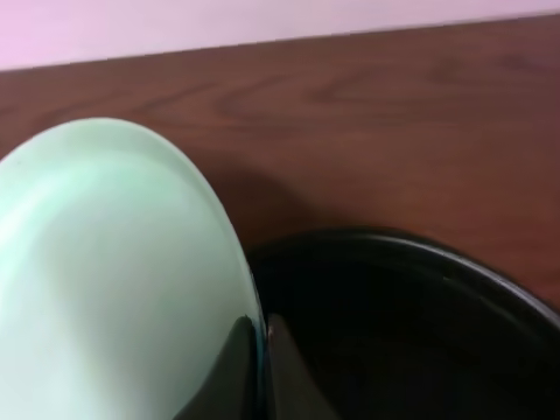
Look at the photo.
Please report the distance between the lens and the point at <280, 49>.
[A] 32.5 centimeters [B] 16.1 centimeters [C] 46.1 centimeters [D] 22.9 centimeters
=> C
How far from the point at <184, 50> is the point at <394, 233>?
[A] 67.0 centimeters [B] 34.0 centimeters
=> B
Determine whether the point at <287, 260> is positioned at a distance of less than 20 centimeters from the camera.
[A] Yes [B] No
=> B
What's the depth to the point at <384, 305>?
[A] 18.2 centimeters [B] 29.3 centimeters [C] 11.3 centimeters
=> B
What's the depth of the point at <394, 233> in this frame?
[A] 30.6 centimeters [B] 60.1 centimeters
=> A
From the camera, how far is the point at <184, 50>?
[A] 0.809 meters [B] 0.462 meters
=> B
